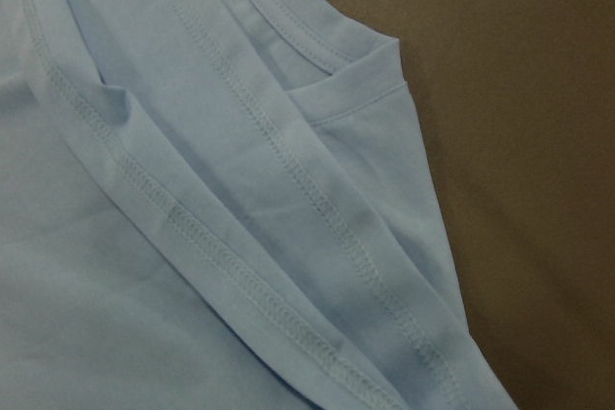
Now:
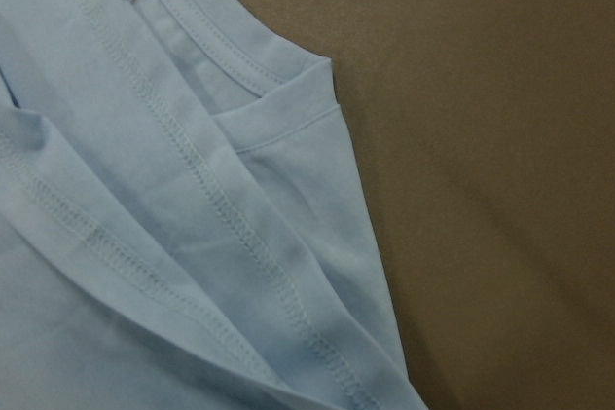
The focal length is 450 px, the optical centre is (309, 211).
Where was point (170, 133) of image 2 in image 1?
[247, 107]
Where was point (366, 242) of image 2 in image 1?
[430, 208]
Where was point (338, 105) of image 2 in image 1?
[405, 82]
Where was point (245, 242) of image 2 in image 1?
[317, 208]
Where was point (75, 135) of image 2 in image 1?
[158, 108]
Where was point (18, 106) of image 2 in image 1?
[105, 82]
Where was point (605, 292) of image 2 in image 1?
out of view
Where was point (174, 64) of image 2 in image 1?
[250, 44]
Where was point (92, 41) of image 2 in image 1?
[173, 22]
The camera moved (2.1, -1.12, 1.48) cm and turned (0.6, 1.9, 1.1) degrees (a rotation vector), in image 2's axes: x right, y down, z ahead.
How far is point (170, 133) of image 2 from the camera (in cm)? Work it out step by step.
In image 1: (247, 107)
Lens distortion: small
Corrected for the turn = (247, 107) rotated by (-0.6, -1.9, -1.1) degrees = (230, 113)
Parallax in x = 230 − 170 = 60 px
Pixels from centre = 230 − 309 = -79 px
Depth = (focal length × move right − pixels from centre × move ahead) / parallax = (450 × 2.1 − (-79) × 1.48) / 60 = (945 − (-116.92)) / 60 = 1061.92 / 60 = 17.7 cm
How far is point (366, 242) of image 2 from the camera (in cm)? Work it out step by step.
In image 1: (430, 208)
Lens distortion: small
Corrected for the turn = (430, 208) rotated by (-0.6, -1.9, -1.1) degrees = (414, 211)
Parallax in x = 414 − 366 = 48 px
Pixels from centre = 414 − 309 = 105 px
Depth = (focal length × move right − pixels from centre × move ahead) / parallax = (450 × 2.1 − 105 × 1.48) / 48 = (945 − 155.4) / 48 = 789.6 / 48 = 16.4 cm
